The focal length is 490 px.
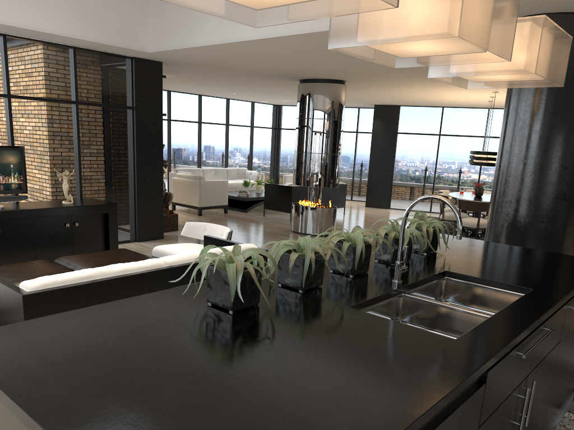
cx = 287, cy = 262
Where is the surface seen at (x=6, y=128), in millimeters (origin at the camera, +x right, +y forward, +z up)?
(-3490, 6156, 1667)

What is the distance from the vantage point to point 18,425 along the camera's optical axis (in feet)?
3.68

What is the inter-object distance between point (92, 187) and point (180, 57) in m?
2.23

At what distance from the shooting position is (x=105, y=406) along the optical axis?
3.68 ft

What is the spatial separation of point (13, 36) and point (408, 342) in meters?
6.46

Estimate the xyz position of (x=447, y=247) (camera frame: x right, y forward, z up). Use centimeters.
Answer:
(102, 314, 9)

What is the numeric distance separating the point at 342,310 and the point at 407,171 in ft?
39.8

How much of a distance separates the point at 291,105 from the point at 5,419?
48.9 ft

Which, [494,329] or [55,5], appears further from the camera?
[55,5]

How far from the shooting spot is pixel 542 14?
383 cm

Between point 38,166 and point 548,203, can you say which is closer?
point 548,203

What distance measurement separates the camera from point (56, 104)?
655cm

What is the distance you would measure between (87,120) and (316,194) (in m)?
4.06

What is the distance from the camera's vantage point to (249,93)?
466 inches

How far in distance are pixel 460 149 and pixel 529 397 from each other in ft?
38.7

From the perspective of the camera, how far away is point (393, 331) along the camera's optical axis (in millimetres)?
1669

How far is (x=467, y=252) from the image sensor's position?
3.04 m

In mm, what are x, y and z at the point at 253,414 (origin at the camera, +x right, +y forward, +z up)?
(-76, 1121, -345)

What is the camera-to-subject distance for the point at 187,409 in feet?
3.70

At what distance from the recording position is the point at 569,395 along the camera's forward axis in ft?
9.76

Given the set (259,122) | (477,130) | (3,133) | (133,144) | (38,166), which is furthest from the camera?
(259,122)

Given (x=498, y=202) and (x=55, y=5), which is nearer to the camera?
(x=498, y=202)

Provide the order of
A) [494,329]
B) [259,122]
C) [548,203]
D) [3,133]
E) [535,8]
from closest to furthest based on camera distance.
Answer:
1. [494,329]
2. [535,8]
3. [548,203]
4. [3,133]
5. [259,122]
